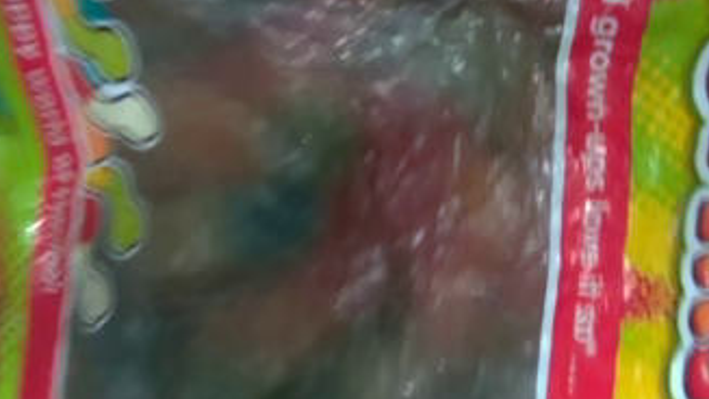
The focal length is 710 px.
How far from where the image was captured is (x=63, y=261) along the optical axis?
0.097 m

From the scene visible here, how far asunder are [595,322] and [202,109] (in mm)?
56

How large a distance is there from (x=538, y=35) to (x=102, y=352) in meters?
0.070

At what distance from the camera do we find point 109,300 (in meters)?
0.096

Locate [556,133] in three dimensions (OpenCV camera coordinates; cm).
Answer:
(2.4, -0.8, 8.4)

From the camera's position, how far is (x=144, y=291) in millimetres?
95

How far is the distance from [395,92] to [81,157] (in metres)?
0.043

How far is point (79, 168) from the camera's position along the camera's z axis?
0.316 ft

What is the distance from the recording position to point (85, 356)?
3.80 inches

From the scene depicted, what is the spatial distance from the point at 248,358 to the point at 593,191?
4.9 centimetres

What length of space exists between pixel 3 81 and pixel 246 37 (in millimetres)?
35

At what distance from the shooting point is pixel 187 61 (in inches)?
3.62

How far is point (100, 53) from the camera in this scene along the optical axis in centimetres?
9.4

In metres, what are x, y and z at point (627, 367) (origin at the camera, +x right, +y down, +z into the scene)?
(0.034, 0.021, 0.084)

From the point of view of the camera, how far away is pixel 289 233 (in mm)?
92

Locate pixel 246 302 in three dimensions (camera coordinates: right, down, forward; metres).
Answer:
(-0.014, 0.014, 0.093)

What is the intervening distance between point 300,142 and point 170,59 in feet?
0.064

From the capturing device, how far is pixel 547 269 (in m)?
0.084
